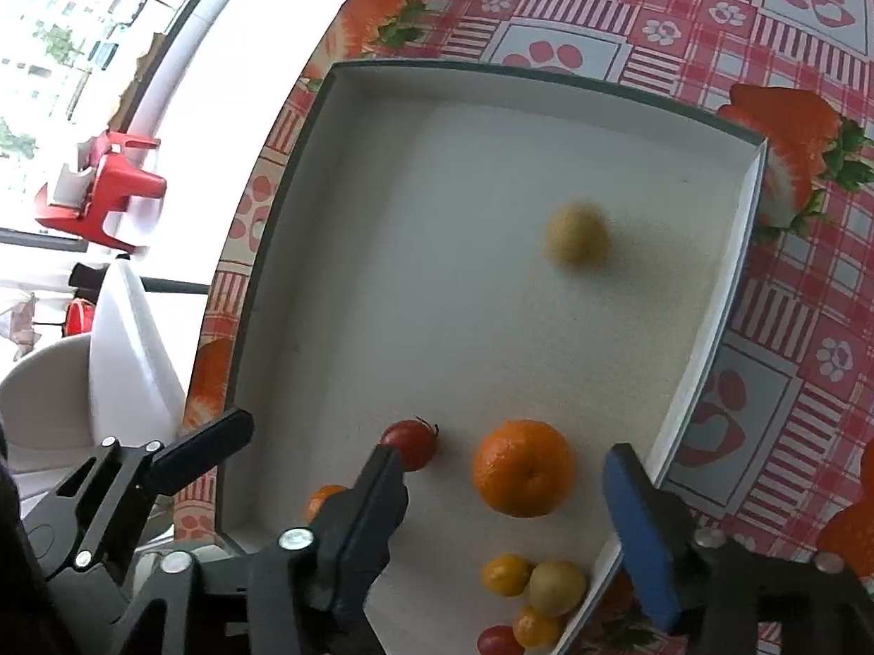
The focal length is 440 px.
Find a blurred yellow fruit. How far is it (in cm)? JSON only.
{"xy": [576, 233], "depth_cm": 17.3}
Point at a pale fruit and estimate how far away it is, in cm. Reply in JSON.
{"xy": [558, 586], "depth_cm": 16.8}
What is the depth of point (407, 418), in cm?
21.3
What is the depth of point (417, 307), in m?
0.211
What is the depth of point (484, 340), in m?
0.200
